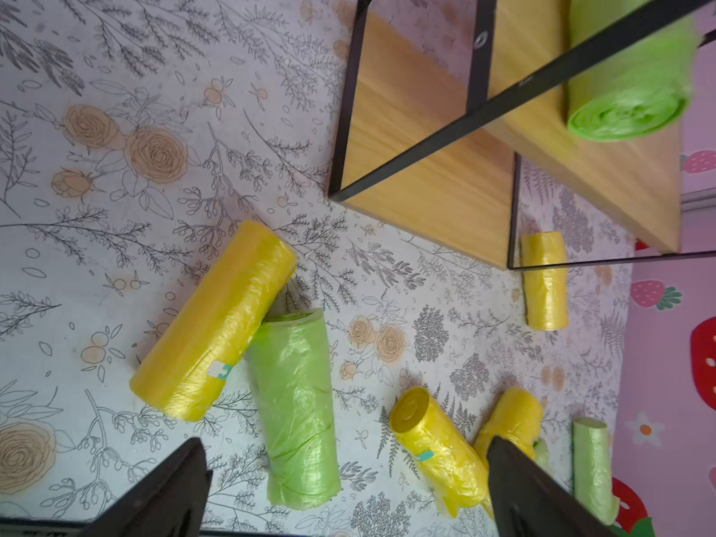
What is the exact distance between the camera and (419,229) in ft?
1.119

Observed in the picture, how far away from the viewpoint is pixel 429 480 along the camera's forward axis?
1.005 feet

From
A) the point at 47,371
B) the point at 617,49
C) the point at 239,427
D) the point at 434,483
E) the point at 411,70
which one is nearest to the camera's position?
the point at 617,49

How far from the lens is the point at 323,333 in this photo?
239 mm

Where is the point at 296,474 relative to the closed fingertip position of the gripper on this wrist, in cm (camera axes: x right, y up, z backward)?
(-4.3, -8.5, -11.7)

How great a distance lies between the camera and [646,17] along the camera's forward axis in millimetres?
100

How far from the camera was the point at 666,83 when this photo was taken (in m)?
0.154

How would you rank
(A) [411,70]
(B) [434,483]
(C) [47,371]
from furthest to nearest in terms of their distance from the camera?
(A) [411,70]
(B) [434,483]
(C) [47,371]

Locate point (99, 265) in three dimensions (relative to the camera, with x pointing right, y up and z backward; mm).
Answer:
(-176, 2, -201)

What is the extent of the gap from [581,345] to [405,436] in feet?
1.432

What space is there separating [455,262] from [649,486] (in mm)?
610

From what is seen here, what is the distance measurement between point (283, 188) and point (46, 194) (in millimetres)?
157

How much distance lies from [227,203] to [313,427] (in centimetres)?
17.9

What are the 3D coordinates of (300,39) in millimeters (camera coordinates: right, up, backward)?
(-55, 203, -291)

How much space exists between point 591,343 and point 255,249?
2.059 ft

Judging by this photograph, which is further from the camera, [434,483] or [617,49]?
[434,483]

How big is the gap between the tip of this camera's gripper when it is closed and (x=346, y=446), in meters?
0.219

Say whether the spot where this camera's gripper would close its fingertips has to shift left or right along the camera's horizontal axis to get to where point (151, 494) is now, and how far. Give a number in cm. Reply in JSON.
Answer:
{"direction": "left", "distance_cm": 4.1}

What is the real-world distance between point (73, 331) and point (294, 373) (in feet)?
0.479

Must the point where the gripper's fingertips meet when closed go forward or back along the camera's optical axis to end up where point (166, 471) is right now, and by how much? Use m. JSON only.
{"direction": "back", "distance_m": 0.026}

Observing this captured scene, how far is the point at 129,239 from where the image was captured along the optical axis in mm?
211

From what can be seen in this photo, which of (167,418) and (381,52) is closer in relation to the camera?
(167,418)

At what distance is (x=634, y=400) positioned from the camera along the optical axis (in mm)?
628

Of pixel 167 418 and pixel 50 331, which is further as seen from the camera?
pixel 167 418

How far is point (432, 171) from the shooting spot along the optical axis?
35.8 cm

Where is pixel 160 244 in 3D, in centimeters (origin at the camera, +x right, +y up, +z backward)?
(-14.6, 1.7, -22.1)

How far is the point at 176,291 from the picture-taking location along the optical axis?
0.735 feet
